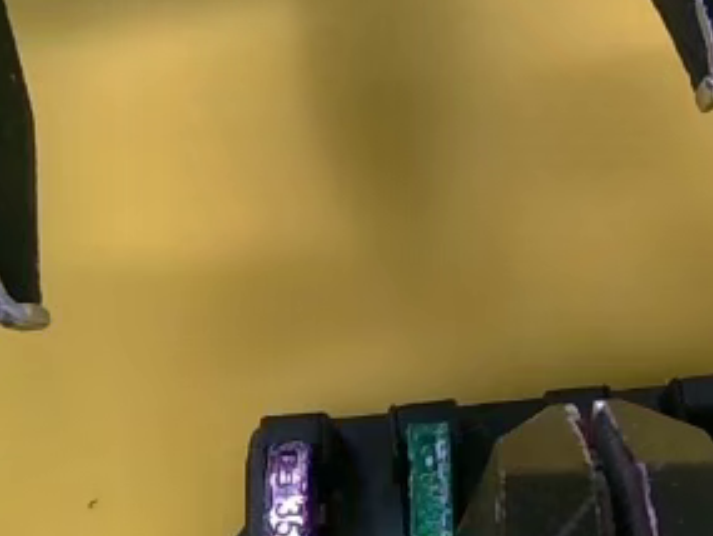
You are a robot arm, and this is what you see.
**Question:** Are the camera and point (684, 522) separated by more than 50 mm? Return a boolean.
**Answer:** true

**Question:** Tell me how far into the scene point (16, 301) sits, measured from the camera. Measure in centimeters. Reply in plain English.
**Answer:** Point (16, 301) appears at a camera distance of 10.1 cm.

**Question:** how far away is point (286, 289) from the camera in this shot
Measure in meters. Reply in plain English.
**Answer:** Point (286, 289) has a depth from the camera of 0.154 m.

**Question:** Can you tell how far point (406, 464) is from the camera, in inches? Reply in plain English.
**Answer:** The range from the camera to point (406, 464) is 4.7 in.

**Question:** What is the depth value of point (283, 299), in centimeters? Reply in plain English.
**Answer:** Point (283, 299) has a depth from the camera of 15.3 cm.

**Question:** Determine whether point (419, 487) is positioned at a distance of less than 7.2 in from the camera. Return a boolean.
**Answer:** true

